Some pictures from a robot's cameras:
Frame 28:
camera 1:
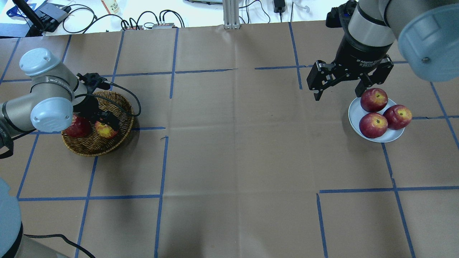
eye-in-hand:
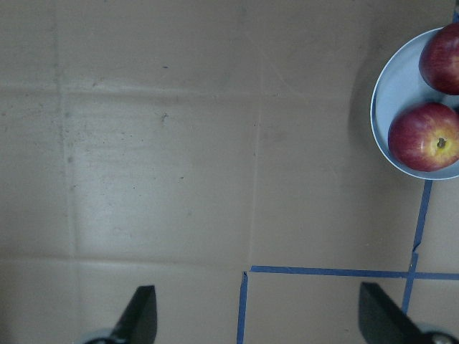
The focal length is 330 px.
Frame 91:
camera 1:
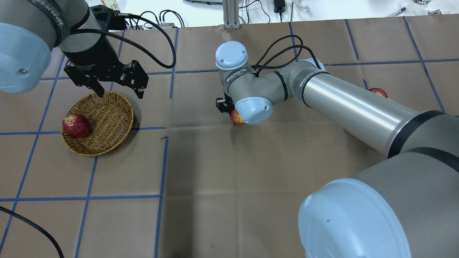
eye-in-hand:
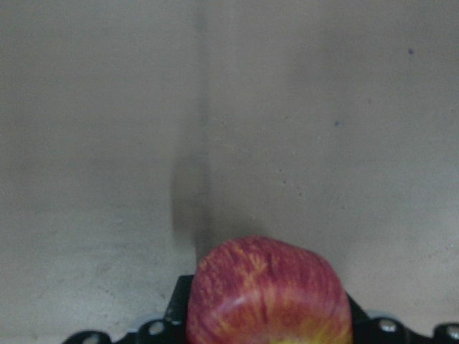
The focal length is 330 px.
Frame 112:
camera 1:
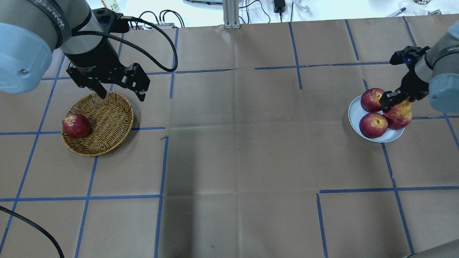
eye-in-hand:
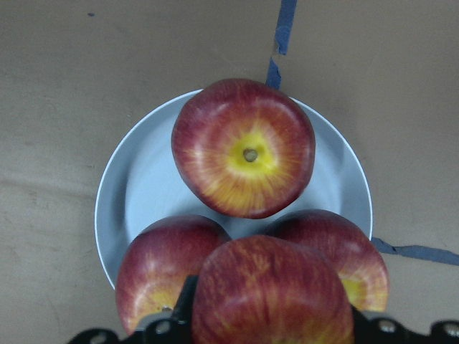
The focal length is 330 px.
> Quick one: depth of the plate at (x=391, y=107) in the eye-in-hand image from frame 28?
412 mm
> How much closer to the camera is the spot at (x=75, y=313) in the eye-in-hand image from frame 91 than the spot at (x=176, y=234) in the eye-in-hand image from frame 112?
26 mm
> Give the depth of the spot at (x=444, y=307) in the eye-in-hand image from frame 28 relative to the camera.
481 mm
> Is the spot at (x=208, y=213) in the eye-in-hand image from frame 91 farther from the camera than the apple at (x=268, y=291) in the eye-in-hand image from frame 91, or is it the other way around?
The spot at (x=208, y=213) in the eye-in-hand image from frame 91
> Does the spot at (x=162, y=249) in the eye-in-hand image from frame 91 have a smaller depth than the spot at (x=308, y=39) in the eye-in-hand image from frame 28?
Yes
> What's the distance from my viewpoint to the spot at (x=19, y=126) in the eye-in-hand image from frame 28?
424 mm
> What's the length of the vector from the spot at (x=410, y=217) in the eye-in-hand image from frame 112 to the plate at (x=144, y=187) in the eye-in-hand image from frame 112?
191 mm
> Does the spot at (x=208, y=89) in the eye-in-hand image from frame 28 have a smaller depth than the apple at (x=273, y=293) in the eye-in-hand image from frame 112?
No
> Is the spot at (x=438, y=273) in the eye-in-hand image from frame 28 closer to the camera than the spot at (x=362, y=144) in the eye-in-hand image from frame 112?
No
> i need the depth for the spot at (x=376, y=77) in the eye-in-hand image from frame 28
410 mm
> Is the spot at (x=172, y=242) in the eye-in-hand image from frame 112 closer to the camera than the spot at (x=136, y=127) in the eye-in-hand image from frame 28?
Yes
